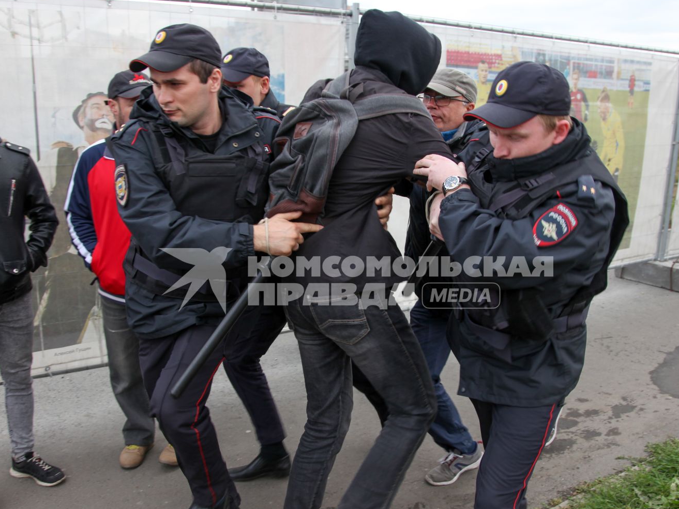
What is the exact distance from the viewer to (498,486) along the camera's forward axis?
216 centimetres

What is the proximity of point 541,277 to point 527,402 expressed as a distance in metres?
0.45

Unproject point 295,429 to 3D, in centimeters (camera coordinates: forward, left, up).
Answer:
(394, 27, -106)

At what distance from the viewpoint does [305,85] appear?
15.7 feet

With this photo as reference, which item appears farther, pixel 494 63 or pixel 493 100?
pixel 494 63

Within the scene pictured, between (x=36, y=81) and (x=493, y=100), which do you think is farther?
(x=36, y=81)

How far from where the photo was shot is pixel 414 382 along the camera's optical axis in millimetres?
2435

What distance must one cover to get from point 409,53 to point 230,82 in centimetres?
172

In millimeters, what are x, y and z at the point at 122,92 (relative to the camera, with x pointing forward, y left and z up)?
(3454, 1122, 837)

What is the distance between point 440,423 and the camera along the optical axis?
329 centimetres

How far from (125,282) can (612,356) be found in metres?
3.81

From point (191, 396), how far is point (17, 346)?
3.73 feet

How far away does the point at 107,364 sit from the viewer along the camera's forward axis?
4488 mm

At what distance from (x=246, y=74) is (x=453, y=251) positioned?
214 cm

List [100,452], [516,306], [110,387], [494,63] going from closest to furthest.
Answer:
[516,306] < [100,452] < [110,387] < [494,63]

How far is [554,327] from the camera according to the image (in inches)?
86.8

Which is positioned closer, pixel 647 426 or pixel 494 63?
pixel 647 426

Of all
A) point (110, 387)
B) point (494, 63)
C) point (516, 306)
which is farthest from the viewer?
point (494, 63)

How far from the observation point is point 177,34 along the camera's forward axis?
2.50 m

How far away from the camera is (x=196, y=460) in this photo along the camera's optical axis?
265 centimetres

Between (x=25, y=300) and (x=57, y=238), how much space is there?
1.05m

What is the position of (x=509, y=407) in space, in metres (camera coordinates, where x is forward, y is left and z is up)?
(2.24, -0.59, -0.53)

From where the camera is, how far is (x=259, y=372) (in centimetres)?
332
